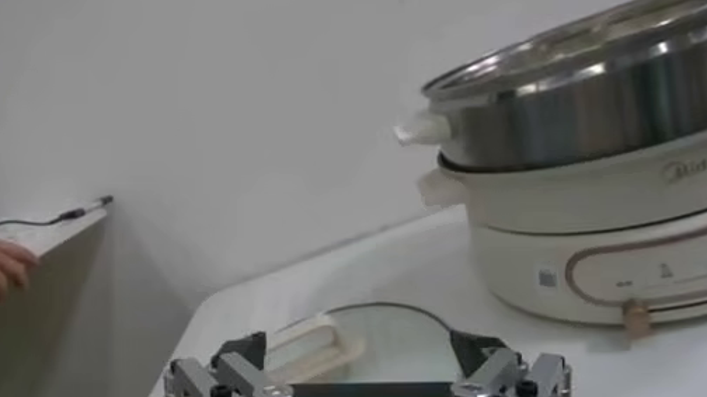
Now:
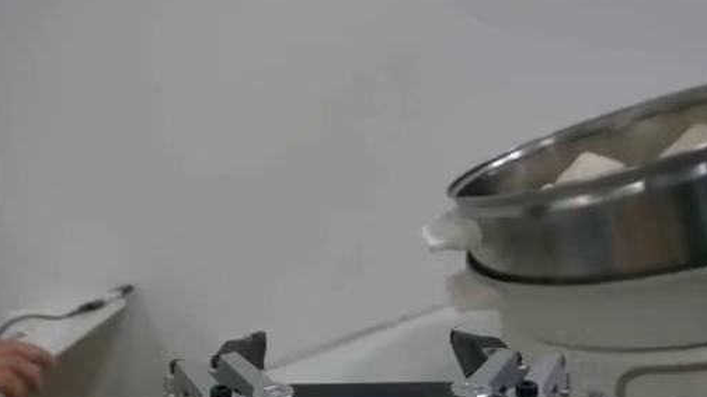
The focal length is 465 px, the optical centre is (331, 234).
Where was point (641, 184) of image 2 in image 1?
[603, 65]
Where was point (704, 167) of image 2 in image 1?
[664, 46]
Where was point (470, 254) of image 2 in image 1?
[442, 154]
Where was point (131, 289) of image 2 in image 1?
[111, 199]
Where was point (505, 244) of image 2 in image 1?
[472, 135]
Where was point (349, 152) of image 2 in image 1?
[329, 58]
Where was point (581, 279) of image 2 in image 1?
[541, 165]
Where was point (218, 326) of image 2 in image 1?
[199, 236]
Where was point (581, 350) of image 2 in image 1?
[538, 236]
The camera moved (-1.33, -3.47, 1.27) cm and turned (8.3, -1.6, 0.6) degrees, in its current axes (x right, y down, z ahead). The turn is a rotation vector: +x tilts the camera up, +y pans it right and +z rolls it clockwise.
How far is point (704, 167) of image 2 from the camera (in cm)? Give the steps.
Match in image 1: (664, 46)
Lens distortion: small
Corrected for the turn = (664, 46) rotated by (-8.3, 1.6, -0.6) degrees = (666, 114)
Parallax in y = 114 - 167 = -53 px
Pixels from centre = 114 - 234 = -120 px
Depth = (focal length * move down - pixels from centre * move ahead) / parallax = (465 * (-3.47) - (-120) * 1.27) / (-53) = (-1613.55 - (-152.4)) / (-53) = -1461.15 / (-53) = 27.6 cm
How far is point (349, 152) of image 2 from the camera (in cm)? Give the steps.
Match in image 1: (329, 58)
Lens distortion: small
Corrected for the turn = (329, 58) rotated by (-8.3, 1.6, -0.6) degrees = (340, 131)
Parallax in y = 131 - 152 = -21 px
Pixels from centre = 131 - 234 = -103 px
Depth = (focal length * move down - pixels from centre * move ahead) / parallax = (465 * (-3.47) - (-103) * 1.27) / (-21) = (-1613.55 - (-130.81)) / (-21) = -1482.74 / (-21) = 70.6 cm
